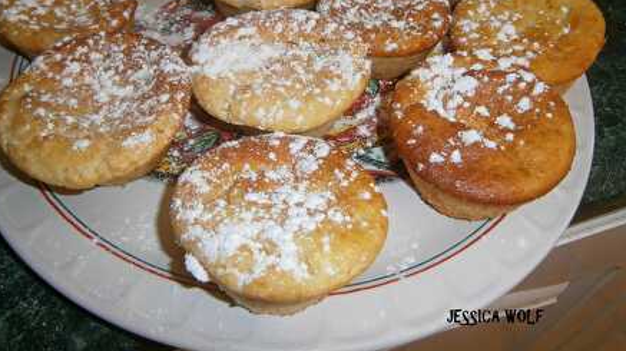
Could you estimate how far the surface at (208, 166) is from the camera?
12.5 inches
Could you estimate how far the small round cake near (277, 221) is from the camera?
11.9 inches
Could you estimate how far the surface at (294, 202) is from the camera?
12.1 inches
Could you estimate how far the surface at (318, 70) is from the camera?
13.8 inches
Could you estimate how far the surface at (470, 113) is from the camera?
13.0 inches
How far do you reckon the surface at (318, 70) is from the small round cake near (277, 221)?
2.9 inches
